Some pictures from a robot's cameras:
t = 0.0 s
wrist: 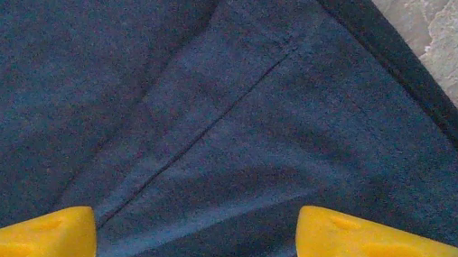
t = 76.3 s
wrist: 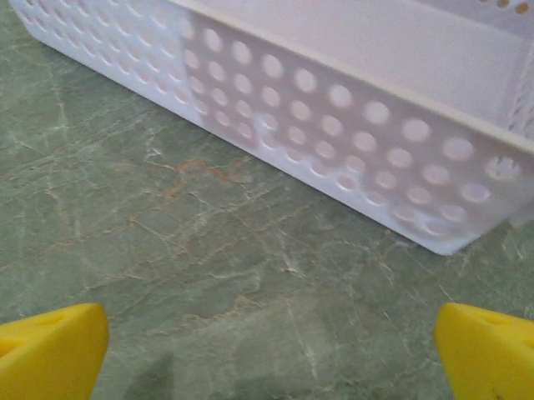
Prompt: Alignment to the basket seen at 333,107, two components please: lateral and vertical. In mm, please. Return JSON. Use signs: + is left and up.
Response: {"left_mm": -24, "up_mm": 49}

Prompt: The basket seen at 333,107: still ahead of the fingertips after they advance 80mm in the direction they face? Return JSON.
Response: {"estimate": false}

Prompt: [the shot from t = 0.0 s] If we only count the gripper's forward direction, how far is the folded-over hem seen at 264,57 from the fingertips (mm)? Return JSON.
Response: {"estimate_mm": 72}

